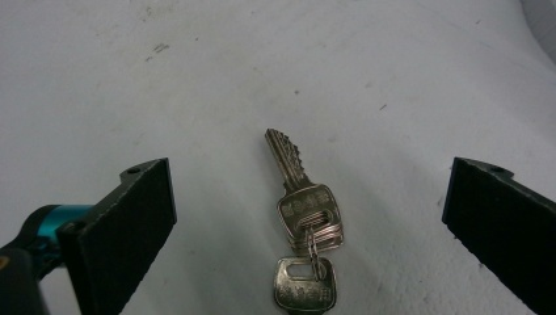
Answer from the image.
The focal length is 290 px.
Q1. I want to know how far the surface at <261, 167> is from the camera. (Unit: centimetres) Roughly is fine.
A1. 13 centimetres

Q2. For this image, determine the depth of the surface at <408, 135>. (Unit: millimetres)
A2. 139 millimetres

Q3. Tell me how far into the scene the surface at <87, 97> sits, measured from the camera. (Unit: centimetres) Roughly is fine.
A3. 15 centimetres

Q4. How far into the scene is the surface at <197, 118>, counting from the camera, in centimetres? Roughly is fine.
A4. 14 centimetres

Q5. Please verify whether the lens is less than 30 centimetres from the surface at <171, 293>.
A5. Yep

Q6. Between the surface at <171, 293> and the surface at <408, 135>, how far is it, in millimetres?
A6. 127 millimetres

